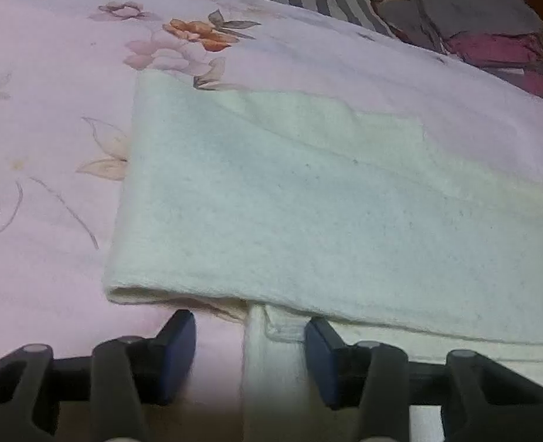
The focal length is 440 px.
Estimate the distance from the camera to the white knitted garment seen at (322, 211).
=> The white knitted garment seen at (322, 211) sits 20.1 cm from the camera.
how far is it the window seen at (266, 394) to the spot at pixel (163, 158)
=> I can't answer that: there isn't a window in the photo.
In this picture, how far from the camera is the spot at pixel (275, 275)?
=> The range from the camera to the spot at pixel (275, 275) is 16.6 cm.
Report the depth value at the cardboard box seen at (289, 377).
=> I can't spot any cardboard box.
